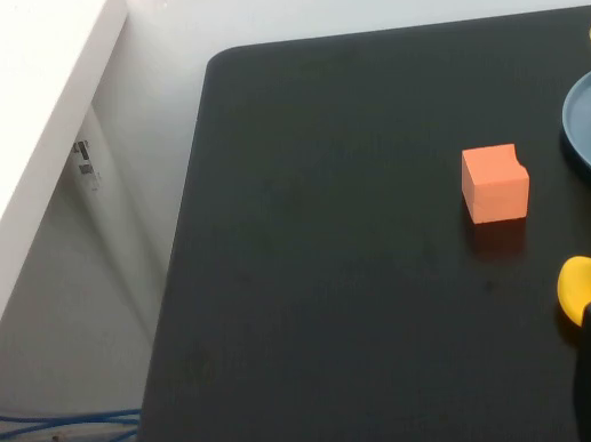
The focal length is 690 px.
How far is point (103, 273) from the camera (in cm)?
105.3
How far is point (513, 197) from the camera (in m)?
0.512
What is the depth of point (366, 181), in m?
0.572
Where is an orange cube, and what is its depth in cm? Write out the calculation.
Position in the image: (494, 176)
Opposite edges: (490, 146), (500, 220)
Apparent size = √((500 - 490)² + (220 - 146)²) = 75 px
Real size ≈ 5.7 cm
Depth = focal length · real size / apparent size = 690 · 5.7 / 75 = 52.4 cm
